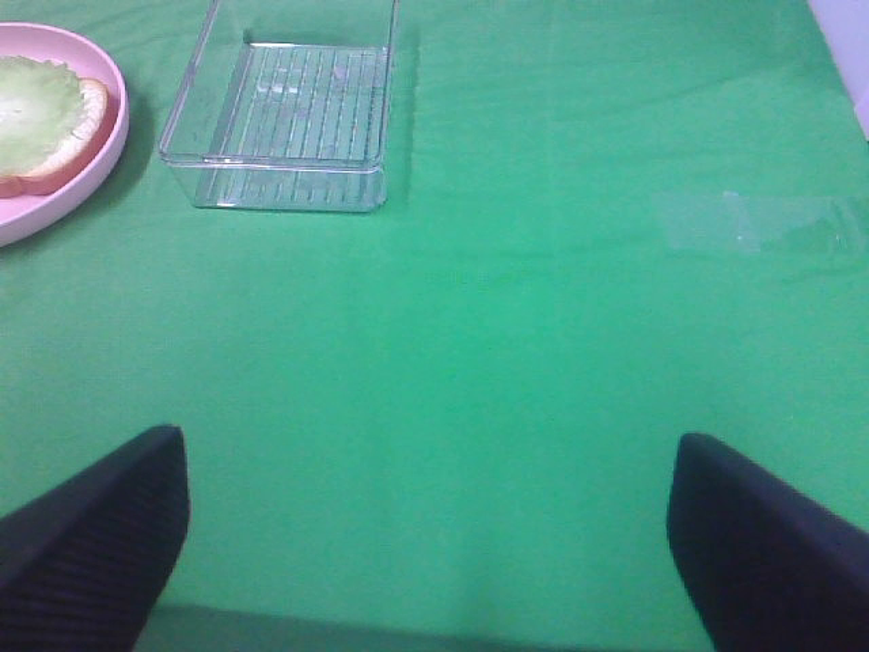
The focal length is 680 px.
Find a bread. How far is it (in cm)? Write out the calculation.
Location: (76, 150)
Edges: (25, 193), (108, 92)
Apparent size = sqrt((108 - 25)^2 + (193 - 92)^2) = 131 px
True size ≈ 8.6 cm
Distance from the camera = focal length * true size / apparent size = 680 * 8.6 / 131 = 44.6 cm
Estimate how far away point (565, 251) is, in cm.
41.3
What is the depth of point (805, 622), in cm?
8.6
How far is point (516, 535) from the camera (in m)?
0.317
